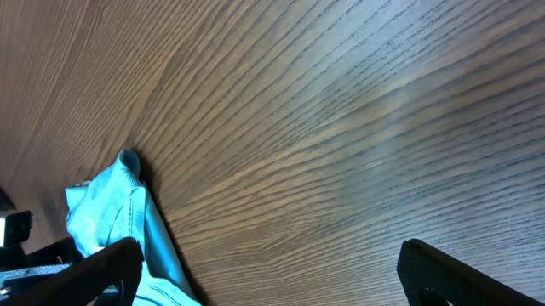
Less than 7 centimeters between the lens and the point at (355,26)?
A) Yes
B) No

B

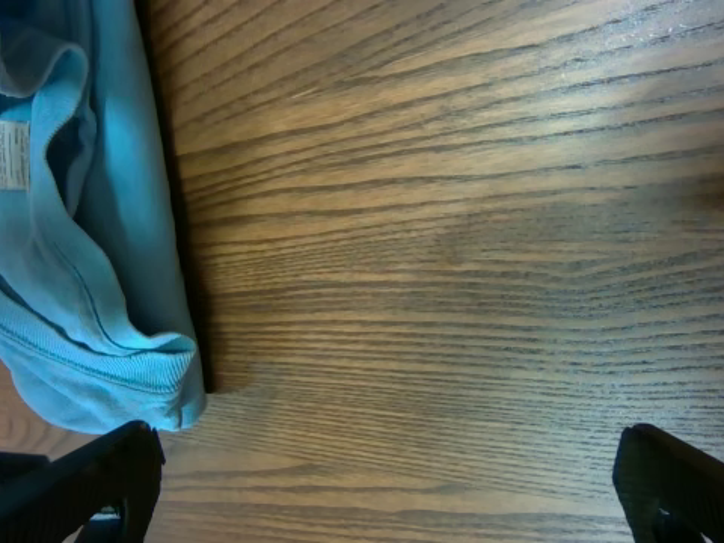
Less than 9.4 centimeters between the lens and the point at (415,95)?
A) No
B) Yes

A

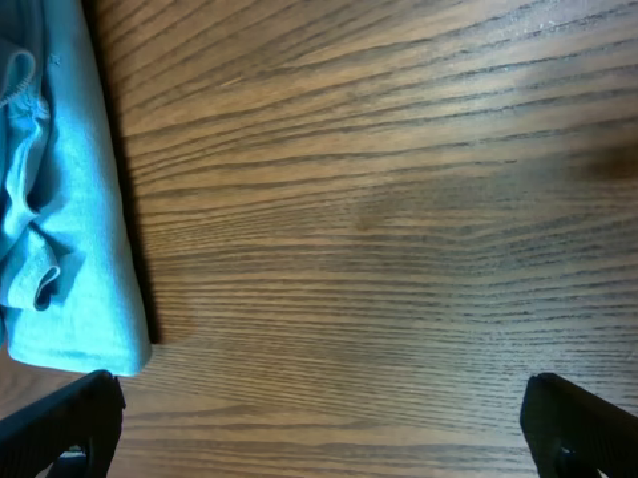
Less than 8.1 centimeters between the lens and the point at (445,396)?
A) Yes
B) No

B

